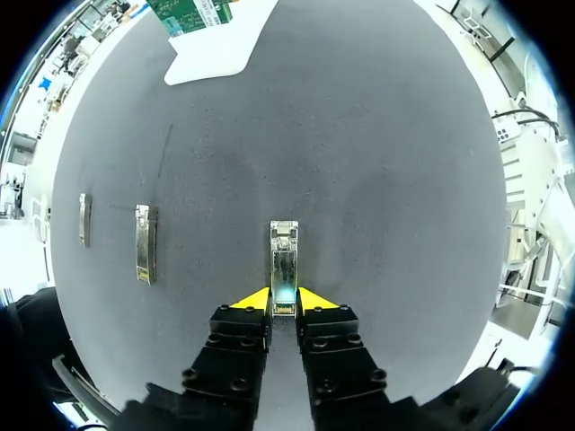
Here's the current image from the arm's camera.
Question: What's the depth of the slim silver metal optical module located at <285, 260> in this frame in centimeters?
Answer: Roughly 10.4 cm.

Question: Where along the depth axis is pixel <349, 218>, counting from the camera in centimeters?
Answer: Close to 10.6 cm.

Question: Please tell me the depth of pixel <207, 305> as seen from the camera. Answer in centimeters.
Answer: Roughly 10.7 cm from the viewpoint.

